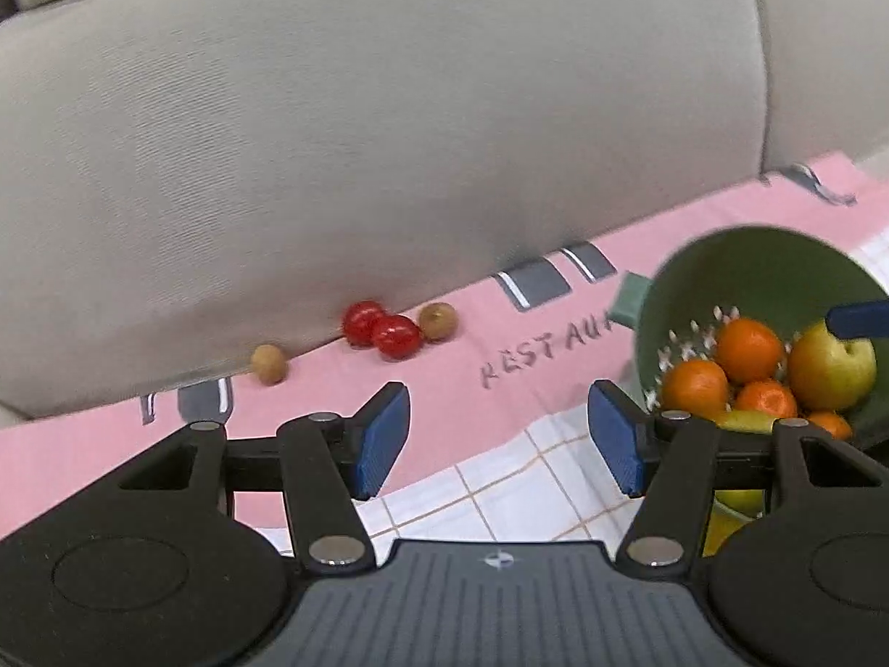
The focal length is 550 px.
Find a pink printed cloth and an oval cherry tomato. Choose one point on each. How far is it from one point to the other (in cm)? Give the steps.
Pink printed cloth: at (497, 459), depth ~ 30.3 cm
Oval cherry tomato: at (396, 337), depth ~ 35.5 cm
Gap across the image ~ 9.3 cm
Depth gap = 35.5 - 30.3 = 5.2 cm
Total distance = sqrt(gap across the image**2 + depth gap**2) = sqrt(9.3**2 + 5.2**2) = 10.7 cm
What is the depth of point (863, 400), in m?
0.295
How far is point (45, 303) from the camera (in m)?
0.289
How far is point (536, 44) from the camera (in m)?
0.361
